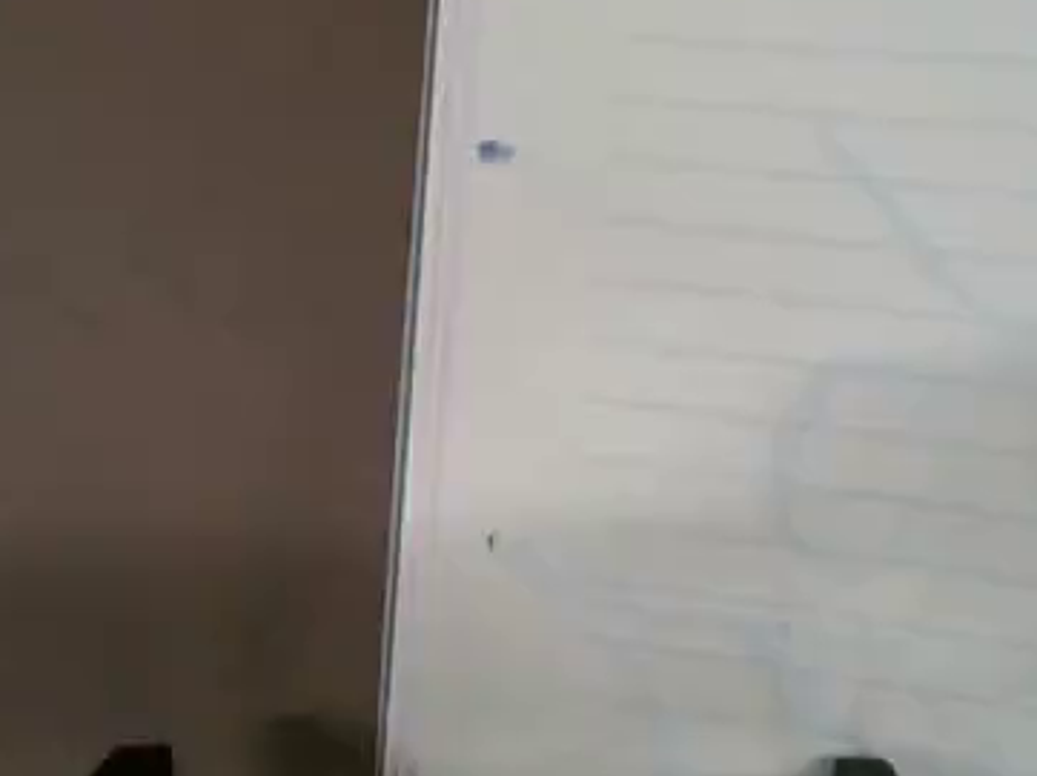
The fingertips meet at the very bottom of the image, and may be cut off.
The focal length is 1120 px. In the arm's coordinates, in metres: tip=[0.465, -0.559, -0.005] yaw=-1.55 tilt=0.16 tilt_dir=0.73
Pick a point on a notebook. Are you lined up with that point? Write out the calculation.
Notebook: at (941, 370)
Spot straight below the gripper: (507, 768)
Offset right in the image ≈ 0.057 m
Offset up in the image ≈ 0.056 m
Image right, in the arm's axes = (cos(yaw), sin(yaw)) = (cos(-1.55), sin(-1.55)) = (0.021, -1.000)
Image up, in the arm's axes = (-sin(yaw), cos(yaw)) = (1.000, 0.021)
Move = offset right × image right + offset up × image up = 0.057 × (0.021, -1.000) + 0.056 × (1.000, 0.021) = (0.057, -0.056) m
Goal = tip + move = (0.465, -0.559) + (0.057, -0.056) = (0.522, -0.615) m
Length of the move = √(0.057² + (-0.056)²) = 0.080 m
Lined up (within 0.02 m)? 0.080 ≥ 0.02, so no
